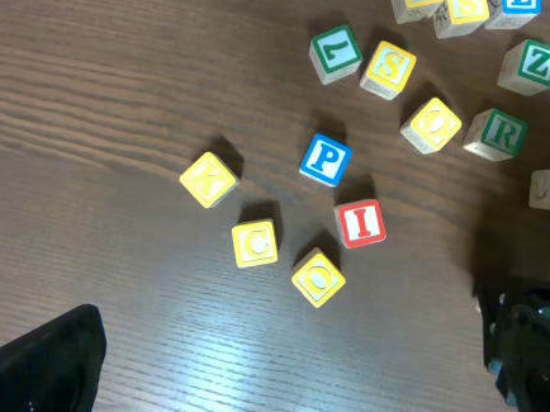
Q: In this photo, which way must the yellow block at (252,235) travel vertically to reach the blue letter at (328,154): up or down?
A: up
Q: Is the yellow block at (252,235) too wide to fit in the gripper, which opens to 4 centimeters? Answer yes or no.
A: no
